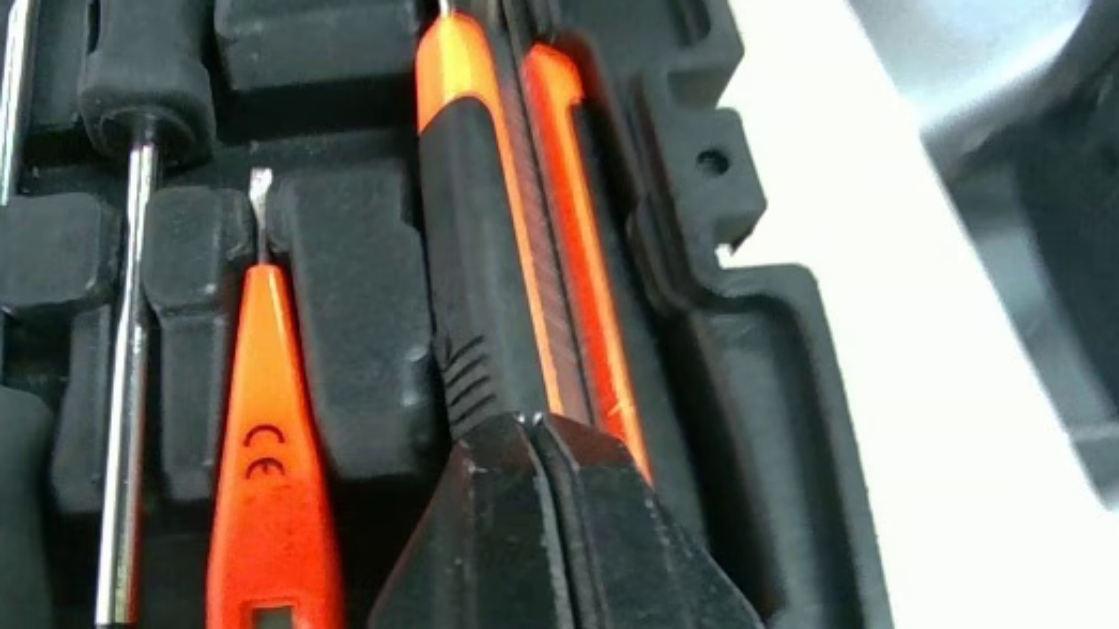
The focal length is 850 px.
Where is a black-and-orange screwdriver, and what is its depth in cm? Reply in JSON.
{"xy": [527, 324], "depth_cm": 10.9}
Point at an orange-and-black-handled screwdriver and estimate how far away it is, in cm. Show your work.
Pixel: (274, 589)
Opposite edges: (215, 526), (332, 526)
Size in pixels = 332 - 215 = 117 px
Actual size: about 1.5 cm
Depth = focal length * actual size / size in pixels = 850 * 1.5 / 117 = 10.9 cm
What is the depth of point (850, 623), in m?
0.101
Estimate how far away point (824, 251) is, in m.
0.142
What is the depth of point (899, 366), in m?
0.134
